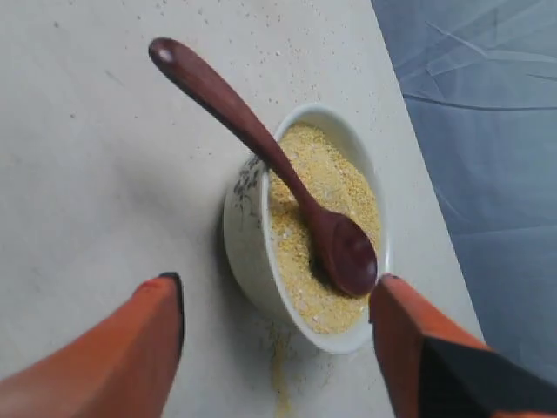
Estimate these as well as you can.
**Considering the small white bowl seen at <246, 219> and the grain seen at <332, 178>, which is farther from the gripper's fingertip position?**
the grain

**Given the grain seen at <332, 178>, is the spoon seen at <345, 252> down or up from it in the picture?**
down

**To reach the small white bowl seen at <246, 219>, does the spoon seen at <345, 252> need to go left or right, judging by the image?**
left

